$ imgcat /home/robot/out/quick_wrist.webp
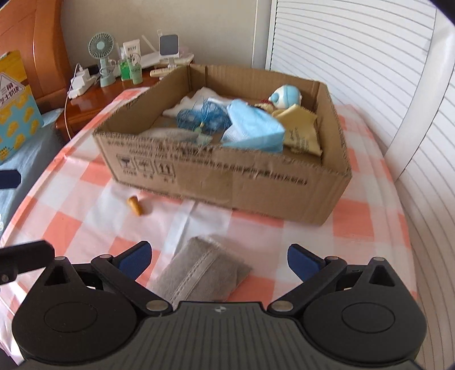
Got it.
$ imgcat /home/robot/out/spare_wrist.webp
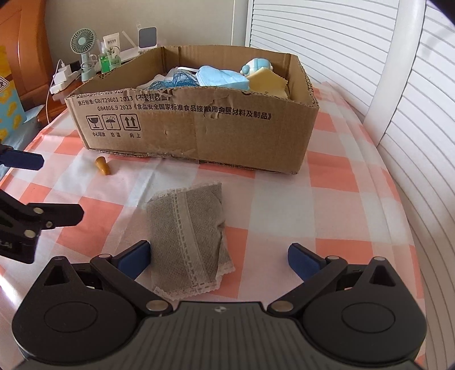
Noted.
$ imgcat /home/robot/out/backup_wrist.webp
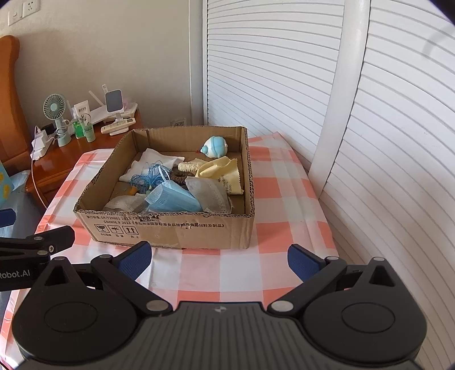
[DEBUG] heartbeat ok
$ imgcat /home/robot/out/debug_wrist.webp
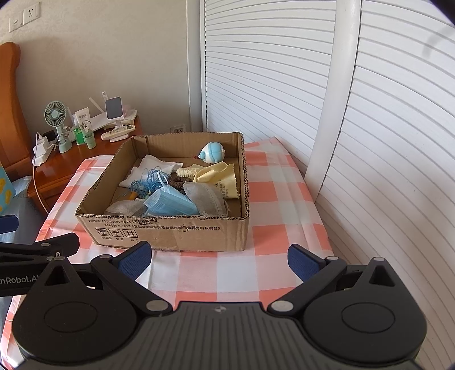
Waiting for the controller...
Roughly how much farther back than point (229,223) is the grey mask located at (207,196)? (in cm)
6.3 centimeters.
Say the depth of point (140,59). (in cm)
77.1 centimeters.
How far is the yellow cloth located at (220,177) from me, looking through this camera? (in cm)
38.3 centimeters.
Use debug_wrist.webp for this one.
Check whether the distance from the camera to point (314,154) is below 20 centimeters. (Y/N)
N.
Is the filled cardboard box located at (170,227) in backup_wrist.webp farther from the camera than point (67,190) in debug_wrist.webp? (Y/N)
N.
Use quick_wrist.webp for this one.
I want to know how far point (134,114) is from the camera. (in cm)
24.8 centimeters.
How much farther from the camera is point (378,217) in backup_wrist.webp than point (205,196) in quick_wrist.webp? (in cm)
7.8 centimeters.
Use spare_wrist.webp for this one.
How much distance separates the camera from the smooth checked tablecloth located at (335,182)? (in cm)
19.5 centimeters.
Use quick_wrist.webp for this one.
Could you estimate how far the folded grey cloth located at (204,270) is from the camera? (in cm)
16.1 centimeters.
